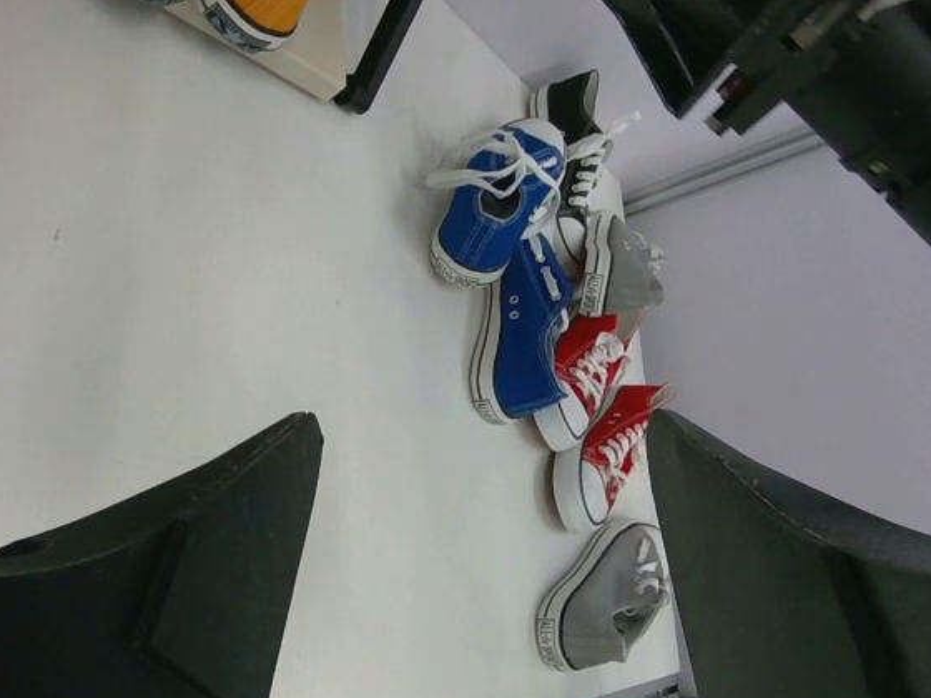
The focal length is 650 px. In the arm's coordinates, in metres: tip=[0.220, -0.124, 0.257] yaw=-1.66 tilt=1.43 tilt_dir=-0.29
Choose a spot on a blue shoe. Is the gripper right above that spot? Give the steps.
Blue shoe: pixel (507, 186)
Where the gripper would land: (37, 534)
Offset right in the picture ≈ 0.251 m
Offset up in the picture ≈ 0.316 m
Picture right, in the arm's axes = (cos(yaw), sin(yaw)) = (cos(-1.66), sin(-1.66)) = (-0.089, -0.996)
Picture up, in the arm's axes = (-sin(yaw), cos(yaw)) = (0.996, -0.089)
Move = offset right × picture right + offset up × picture up = 0.251 × (-0.089, -0.996) + 0.316 × (0.996, -0.089) = (0.292, -0.278) m
Goal = tip + move = (0.220, -0.124) + (0.292, -0.278) = (0.512, -0.402) m
Distance to move = √(0.292² + (-0.278)²) = 0.403 m
Lined up (within 0.02 m)? 0.403 ≥ 0.02, so no
